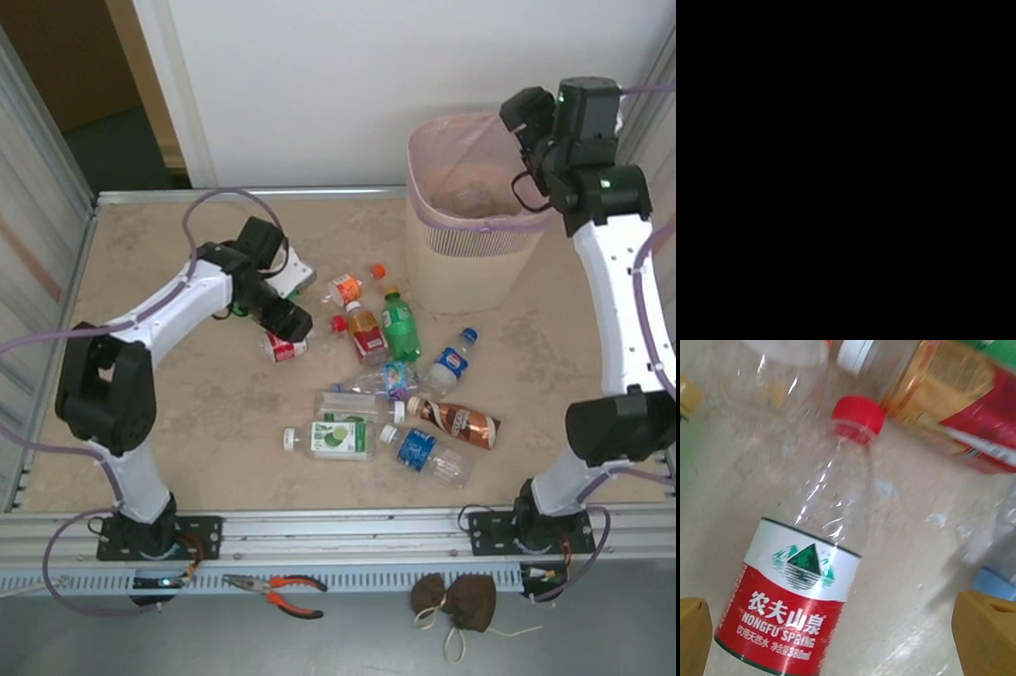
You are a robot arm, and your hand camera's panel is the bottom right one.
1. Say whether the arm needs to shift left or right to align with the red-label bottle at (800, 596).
It's left for the red-label bottle at (800, 596).
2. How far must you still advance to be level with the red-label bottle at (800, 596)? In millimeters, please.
The red-label bottle at (800, 596): 51 mm.
